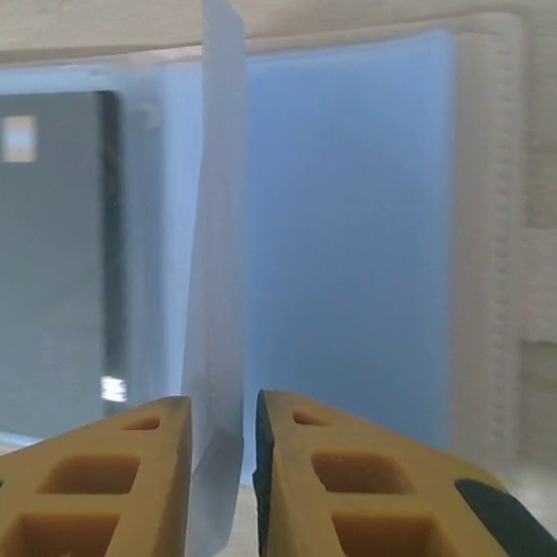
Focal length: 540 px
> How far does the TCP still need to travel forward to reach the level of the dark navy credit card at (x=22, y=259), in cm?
approx. 4.9 cm
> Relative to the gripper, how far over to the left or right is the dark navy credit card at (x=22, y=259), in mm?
52 mm to the left
